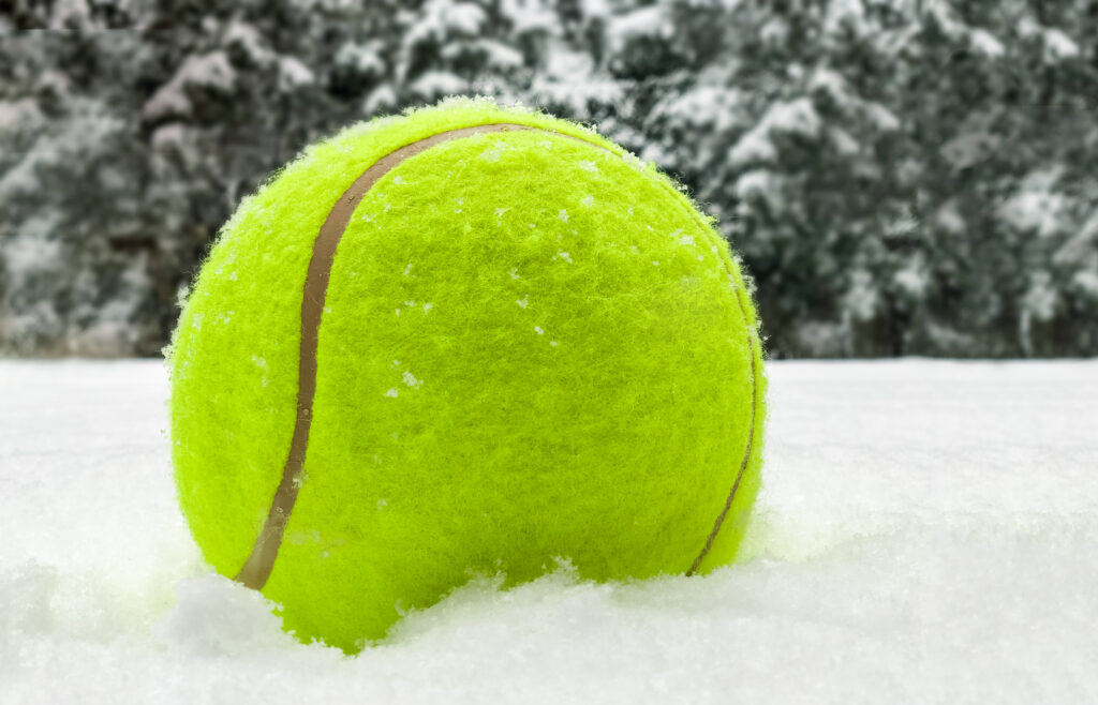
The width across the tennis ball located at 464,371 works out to 7 centimetres.
